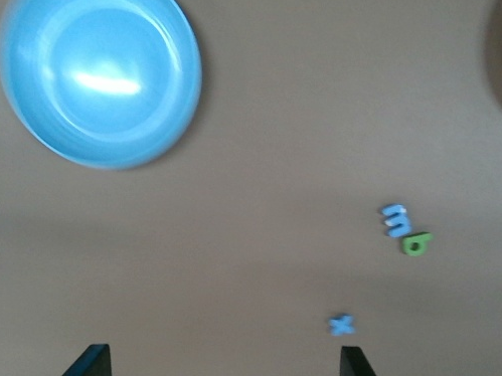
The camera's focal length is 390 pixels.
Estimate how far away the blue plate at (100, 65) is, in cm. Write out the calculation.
Physical span ≈ 20.1 cm
Edge pixels: (0, 71), (200, 71)
Span in pixels = 200 - 0 = 200 px
Depth = focal length * physical span / span in pixels = 390 * 20.1 / 200 = 39.2 cm
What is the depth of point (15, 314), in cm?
46.8
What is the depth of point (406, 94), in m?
0.428
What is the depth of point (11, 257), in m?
0.454
